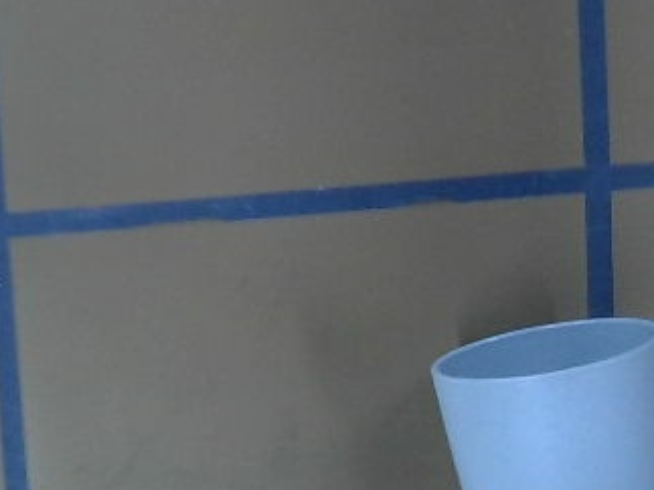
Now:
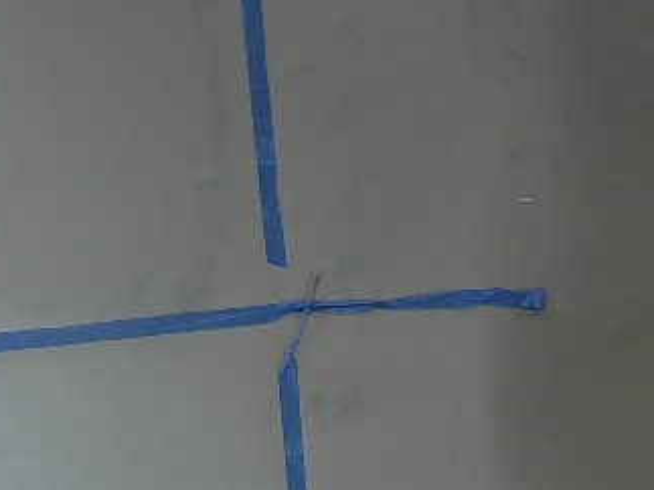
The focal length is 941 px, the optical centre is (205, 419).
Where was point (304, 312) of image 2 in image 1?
out of view
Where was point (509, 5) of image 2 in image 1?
[326, 450]
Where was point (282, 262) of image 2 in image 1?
out of view
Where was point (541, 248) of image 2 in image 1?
out of view
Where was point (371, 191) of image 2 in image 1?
out of view
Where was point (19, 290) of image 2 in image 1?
out of view
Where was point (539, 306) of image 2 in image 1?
out of view
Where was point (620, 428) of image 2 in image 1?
out of view
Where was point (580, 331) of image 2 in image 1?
out of view
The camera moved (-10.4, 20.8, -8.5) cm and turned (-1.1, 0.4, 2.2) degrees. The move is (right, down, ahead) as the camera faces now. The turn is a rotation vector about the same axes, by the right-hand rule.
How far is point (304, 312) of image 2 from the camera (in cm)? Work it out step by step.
Same point in image 1: out of view, so can't triangulate
Depth by eye ≈ 48.5 cm
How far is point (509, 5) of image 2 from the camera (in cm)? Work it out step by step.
Same point in image 1: (326, 450)
Lens distortion: small
Without the rotation = (326, 450) rotated by (1.1, -0.4, -2.2) degrees = (320, 427)
Shift in y = 427 - 5 = 422 px
Pixels from centre = 427 - 419 = 8 px
Depth = (focal length · move down - pixels from centre · move ahead) / shift = (941 · 20.8 - 8 · (-8.5)) / 422 = (19572.8 - (-68)) / 422 = 19640.8 / 422 = 46.5 cm
